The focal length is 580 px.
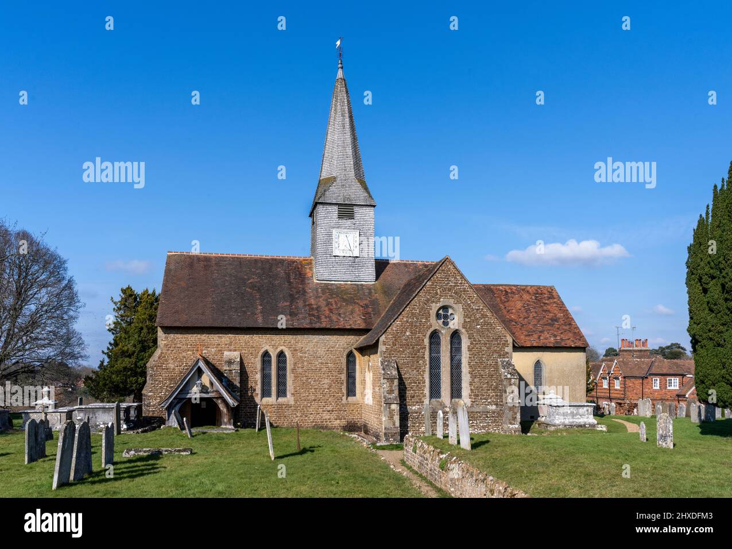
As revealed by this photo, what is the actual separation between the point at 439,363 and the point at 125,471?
1489cm

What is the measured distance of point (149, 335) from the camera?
151ft

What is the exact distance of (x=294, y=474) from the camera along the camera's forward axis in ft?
53.9

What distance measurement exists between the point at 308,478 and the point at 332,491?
73.8 inches

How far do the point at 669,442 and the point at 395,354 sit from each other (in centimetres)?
1138

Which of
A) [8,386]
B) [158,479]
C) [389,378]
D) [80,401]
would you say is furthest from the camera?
[8,386]

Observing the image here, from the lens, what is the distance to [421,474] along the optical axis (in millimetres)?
18352

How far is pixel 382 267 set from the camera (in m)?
34.5

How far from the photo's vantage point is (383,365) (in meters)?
26.0

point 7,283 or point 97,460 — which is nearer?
point 97,460

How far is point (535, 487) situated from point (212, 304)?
2053cm

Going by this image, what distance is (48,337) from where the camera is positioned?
38.7 metres

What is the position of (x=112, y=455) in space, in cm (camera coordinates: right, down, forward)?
(-732, 524, 1688)

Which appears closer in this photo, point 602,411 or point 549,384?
point 549,384

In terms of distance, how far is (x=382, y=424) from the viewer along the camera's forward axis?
25.1 metres

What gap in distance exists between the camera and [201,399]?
1088 inches

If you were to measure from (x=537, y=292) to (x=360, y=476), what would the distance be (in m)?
23.5

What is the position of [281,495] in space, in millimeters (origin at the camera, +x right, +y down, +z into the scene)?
(-1982, 5186, 13689)

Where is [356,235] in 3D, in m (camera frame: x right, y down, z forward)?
(-0.52, -2.22, 32.85)

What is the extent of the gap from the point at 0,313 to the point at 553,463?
36.1 m

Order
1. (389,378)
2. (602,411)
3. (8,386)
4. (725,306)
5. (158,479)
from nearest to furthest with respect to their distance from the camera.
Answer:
(158,479)
(725,306)
(389,378)
(8,386)
(602,411)

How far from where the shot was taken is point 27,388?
37848 mm

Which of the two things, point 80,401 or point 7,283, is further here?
point 7,283
